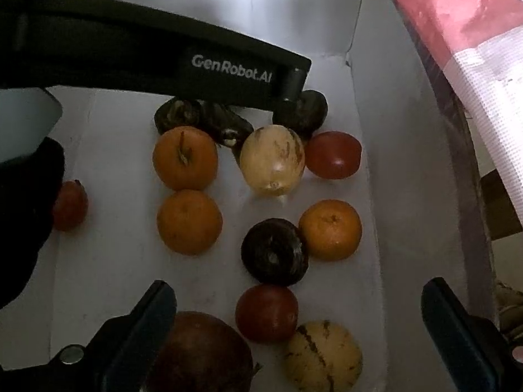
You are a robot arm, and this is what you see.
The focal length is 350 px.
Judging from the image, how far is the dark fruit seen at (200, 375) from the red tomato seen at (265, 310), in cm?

5.4

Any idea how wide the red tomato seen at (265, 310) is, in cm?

3.5

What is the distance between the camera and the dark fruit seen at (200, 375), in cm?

14.1

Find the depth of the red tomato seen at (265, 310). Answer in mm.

182

